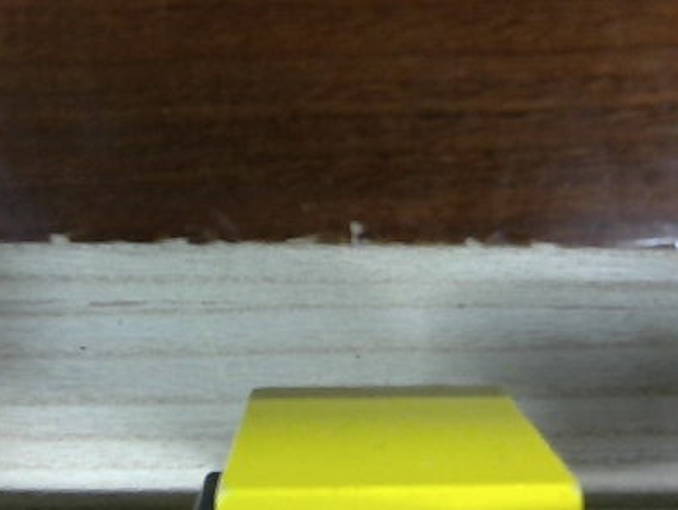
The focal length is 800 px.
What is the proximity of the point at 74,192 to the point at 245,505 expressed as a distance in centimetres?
5.3

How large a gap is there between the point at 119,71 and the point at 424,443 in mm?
76

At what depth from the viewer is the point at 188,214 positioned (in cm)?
12.2

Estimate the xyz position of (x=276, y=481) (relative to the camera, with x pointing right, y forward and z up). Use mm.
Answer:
(-9, 117, -33)

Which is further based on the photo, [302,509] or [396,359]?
[396,359]

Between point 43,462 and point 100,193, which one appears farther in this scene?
point 43,462

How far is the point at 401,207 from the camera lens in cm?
12.3

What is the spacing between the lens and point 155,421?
21.3cm

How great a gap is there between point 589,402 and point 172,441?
112 mm

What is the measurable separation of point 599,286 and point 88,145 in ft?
0.471

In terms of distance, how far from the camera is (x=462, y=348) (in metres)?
0.214

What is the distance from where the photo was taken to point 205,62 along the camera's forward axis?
0.395 ft

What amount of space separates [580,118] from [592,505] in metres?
0.068

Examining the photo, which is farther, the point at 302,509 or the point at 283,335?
the point at 283,335

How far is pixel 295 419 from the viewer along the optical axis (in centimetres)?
14.2

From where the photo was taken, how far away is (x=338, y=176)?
0.123m

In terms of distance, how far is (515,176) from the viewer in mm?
123

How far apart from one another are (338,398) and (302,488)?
3.9 cm

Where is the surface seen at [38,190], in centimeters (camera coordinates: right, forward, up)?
(-4.6, 12.1, 1.0)

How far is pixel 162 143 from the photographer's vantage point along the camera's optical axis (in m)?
0.121

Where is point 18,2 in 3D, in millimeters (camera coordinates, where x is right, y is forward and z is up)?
(-49, 119, 38)
